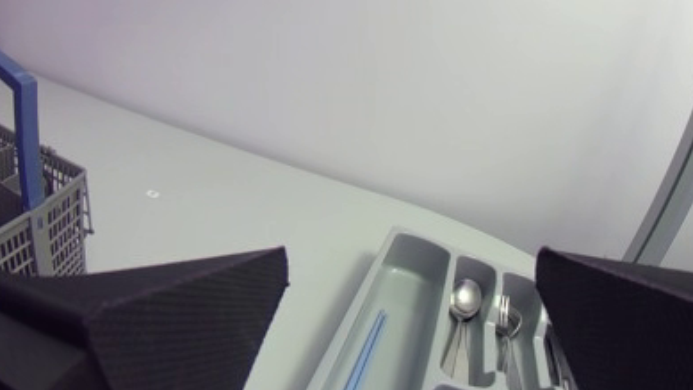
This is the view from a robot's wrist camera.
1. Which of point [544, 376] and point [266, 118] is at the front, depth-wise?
Point [544, 376].
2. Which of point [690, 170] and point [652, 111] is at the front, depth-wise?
Point [690, 170].
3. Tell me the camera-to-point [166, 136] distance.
~711 millimeters.
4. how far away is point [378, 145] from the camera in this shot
~768 millimeters.
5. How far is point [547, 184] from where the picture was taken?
~773 millimeters.
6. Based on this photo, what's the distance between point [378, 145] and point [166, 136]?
~409 millimeters.
